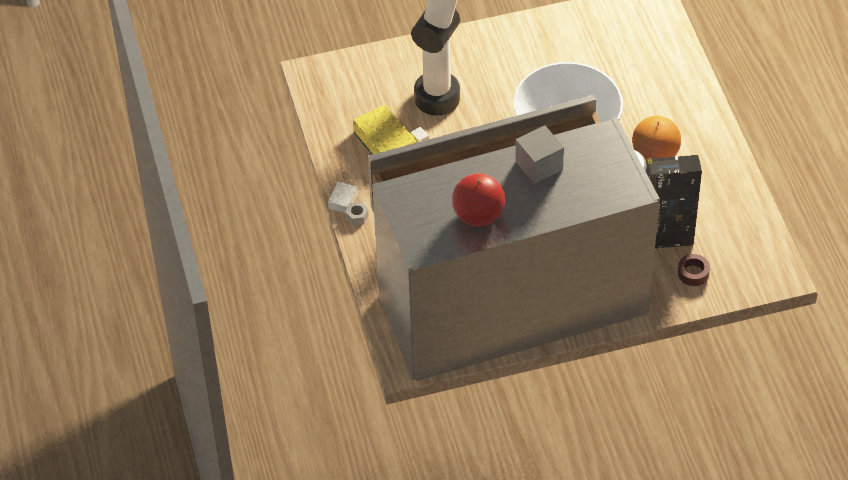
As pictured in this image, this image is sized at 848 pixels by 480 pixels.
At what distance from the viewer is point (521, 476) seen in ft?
14.818

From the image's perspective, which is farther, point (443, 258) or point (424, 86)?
point (424, 86)

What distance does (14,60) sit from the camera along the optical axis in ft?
17.066

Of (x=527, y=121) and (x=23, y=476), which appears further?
(x=23, y=476)

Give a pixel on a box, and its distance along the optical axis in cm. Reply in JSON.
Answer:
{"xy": [676, 198], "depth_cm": 368.5}

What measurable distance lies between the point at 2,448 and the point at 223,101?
96.1cm

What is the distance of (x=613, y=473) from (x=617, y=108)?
90.6 cm

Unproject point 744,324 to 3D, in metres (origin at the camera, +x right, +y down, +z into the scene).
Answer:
(0.637, 0.168, 4.726)

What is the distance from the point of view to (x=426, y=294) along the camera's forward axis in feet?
11.379

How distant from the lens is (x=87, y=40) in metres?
5.234

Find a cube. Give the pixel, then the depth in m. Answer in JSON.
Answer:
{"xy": [539, 154], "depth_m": 3.474}

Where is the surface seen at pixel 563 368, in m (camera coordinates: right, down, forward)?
(0.274, 0.252, 4.669)

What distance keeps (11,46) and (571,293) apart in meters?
2.053

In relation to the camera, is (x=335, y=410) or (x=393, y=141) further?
(x=335, y=410)

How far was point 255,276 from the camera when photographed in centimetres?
482.3

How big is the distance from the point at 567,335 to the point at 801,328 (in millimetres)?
1170

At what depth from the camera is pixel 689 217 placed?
372.5cm

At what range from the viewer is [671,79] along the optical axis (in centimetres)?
400.2

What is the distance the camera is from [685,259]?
3.742 metres
